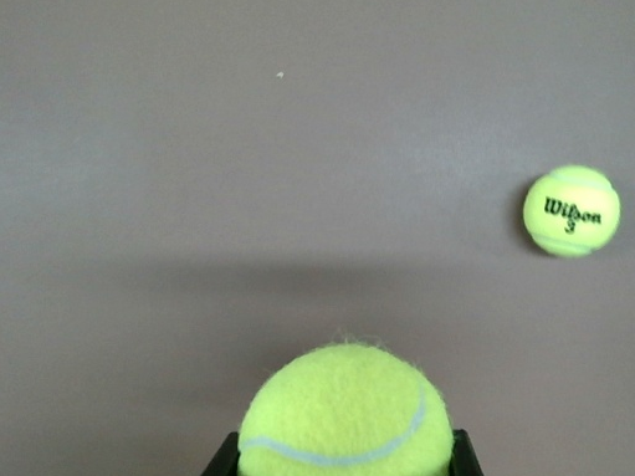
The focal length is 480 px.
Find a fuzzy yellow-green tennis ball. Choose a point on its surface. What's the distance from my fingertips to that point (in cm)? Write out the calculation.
Where the fingertips would meet: at (347, 450), depth ≈ 16.4 cm
Fuzzy yellow-green tennis ball: at (347, 435), depth ≈ 12.0 cm
Ahead = object depth − fingertip depth = 12.0 − 16.4 = -4.4 cm
Right of the fingertips ≈ 0.3 cm
Down from the fingertips ≈ -2.0 cm
Distance = √(ahead² + right² + down²) = √((-4.4)² + 0.3² + (-2.0)²) = 4.8 cm
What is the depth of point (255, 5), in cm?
38.4
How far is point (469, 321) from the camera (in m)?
0.411
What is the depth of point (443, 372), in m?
0.417
